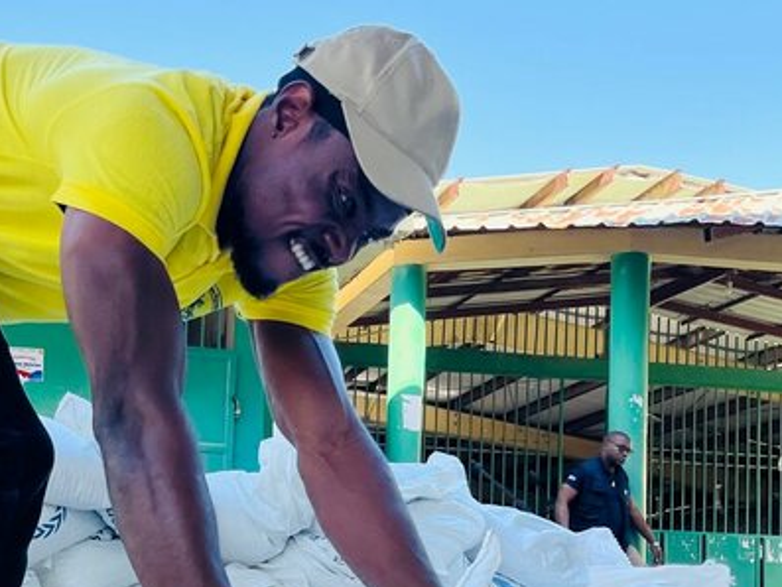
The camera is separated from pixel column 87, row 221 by 186 centimetres.
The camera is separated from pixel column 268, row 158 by 200 centimetres.
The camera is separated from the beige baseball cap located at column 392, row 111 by 192 centimetres.
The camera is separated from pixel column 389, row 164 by 192 centimetres.
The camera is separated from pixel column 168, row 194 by 188 centimetres.
